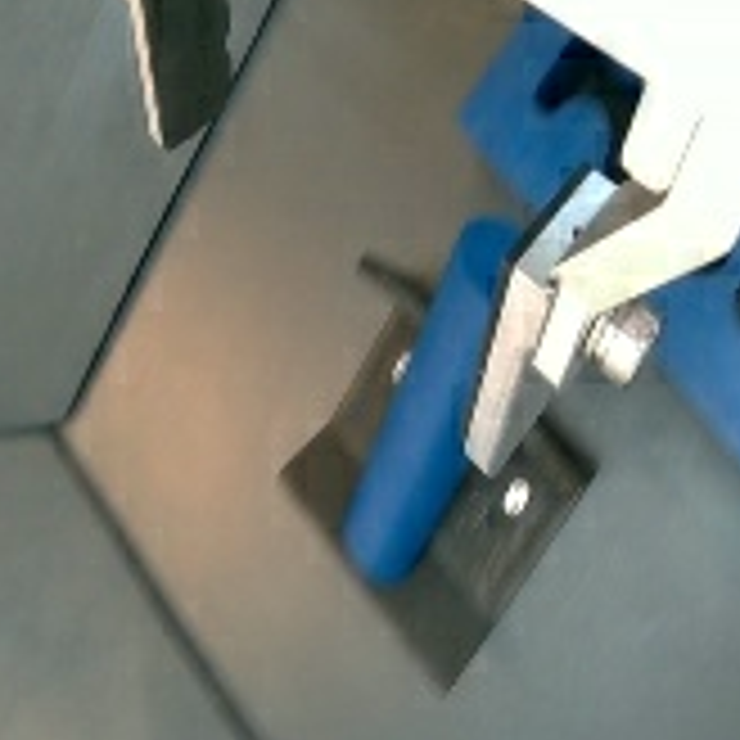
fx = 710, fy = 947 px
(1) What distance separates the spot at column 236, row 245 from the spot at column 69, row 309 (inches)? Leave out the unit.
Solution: 4.8
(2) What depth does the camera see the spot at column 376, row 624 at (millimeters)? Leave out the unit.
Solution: 391
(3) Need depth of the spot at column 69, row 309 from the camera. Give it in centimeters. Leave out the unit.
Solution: 44.8
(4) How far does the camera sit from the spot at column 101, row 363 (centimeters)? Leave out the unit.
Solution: 46.7
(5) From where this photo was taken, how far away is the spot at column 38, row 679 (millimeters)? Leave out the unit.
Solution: 403
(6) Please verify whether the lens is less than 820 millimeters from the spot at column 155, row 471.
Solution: yes
